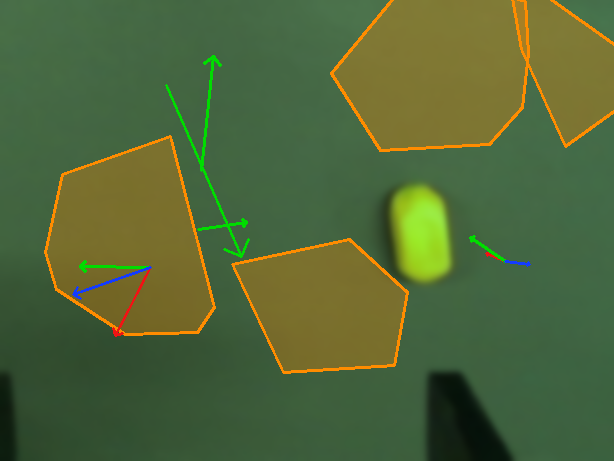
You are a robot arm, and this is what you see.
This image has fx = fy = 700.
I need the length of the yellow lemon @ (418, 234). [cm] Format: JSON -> {"answer_cm": 8.3}
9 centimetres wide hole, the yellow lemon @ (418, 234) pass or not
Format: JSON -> {"answer": true}
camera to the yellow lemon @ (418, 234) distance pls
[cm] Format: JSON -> {"answer_cm": 55.9}
